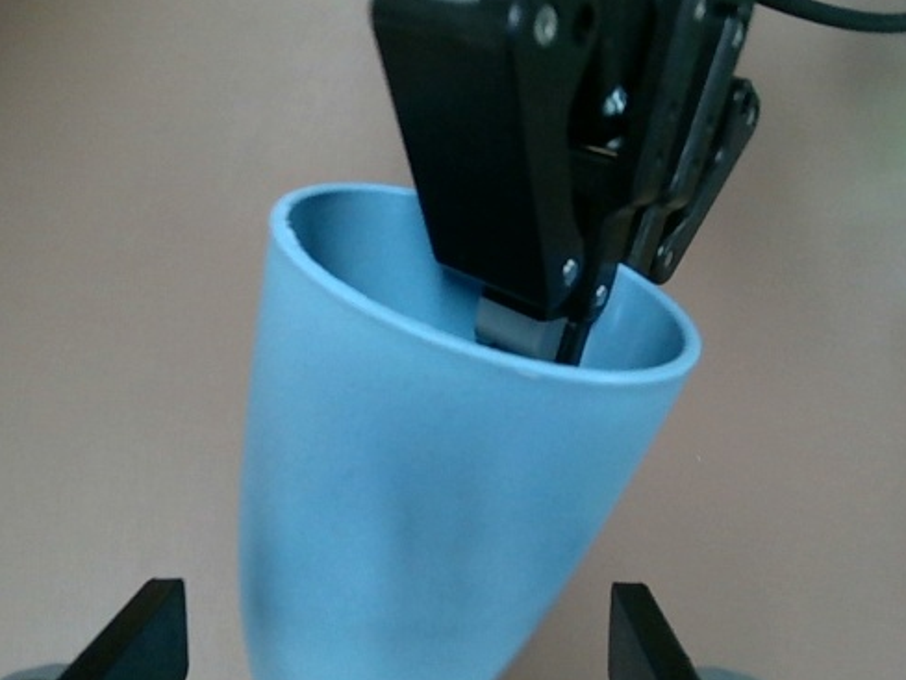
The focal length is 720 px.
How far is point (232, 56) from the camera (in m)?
0.52
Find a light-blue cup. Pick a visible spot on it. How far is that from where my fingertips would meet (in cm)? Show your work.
Where the fingertips would meet: at (401, 594), depth ≈ 16.4 cm
Light-blue cup: at (434, 477), depth ≈ 16.1 cm
Ahead = object depth − fingertip depth = 16.1 − 16.4 = -0.3 cm
Right of the fingertips ≈ 0.8 cm
Down from the fingertips ≈ -2.8 cm
Total distance = √(ahead² + right² + down²) = √((-0.3)² + 0.8² + (-2.8)²) = 2.9 cm
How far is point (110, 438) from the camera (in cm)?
39.9
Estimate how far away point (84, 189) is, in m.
0.46
